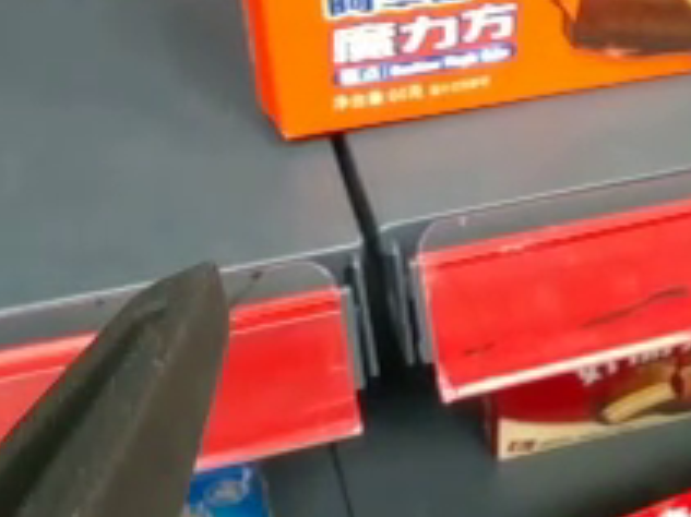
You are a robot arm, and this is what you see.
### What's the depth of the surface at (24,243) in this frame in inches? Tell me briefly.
About 10.8 inches.

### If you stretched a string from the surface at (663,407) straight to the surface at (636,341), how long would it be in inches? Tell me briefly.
That's roughly 16.4 inches.

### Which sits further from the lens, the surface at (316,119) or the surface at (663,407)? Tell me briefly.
It's the surface at (663,407).

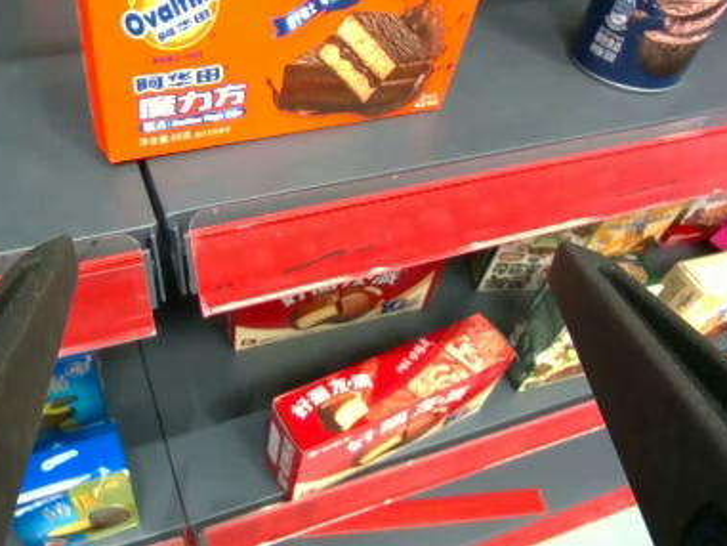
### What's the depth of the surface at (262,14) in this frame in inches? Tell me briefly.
About 9.5 inches.

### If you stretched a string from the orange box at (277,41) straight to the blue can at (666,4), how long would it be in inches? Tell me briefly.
That's roughly 8.0 inches.

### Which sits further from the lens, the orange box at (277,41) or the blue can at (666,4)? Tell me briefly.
It's the blue can.

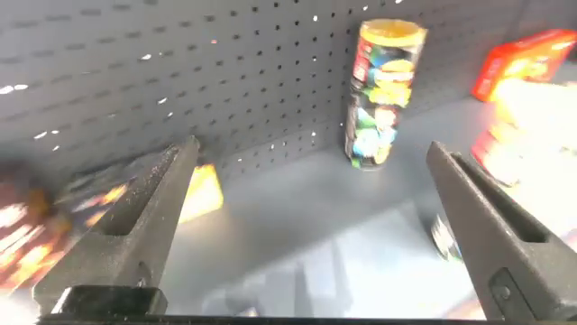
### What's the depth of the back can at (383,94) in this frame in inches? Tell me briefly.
About 14.9 inches.

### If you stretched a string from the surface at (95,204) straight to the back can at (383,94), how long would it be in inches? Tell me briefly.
That's roughly 14.5 inches.

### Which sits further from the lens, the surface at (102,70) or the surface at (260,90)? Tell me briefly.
It's the surface at (260,90).

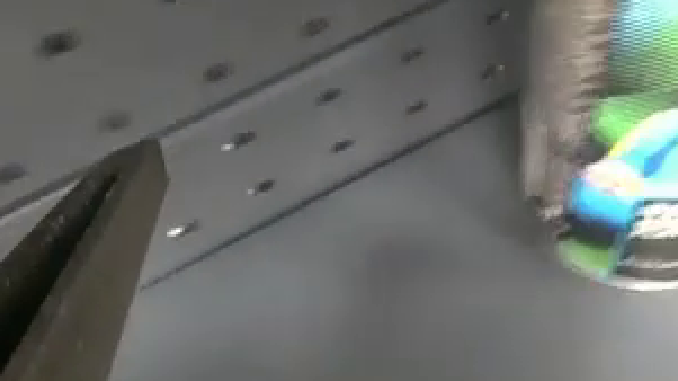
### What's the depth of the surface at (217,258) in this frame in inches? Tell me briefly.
About 8.5 inches.

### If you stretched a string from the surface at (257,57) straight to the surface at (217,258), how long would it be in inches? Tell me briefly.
That's roughly 2.7 inches.

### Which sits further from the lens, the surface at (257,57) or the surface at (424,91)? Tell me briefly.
It's the surface at (424,91).

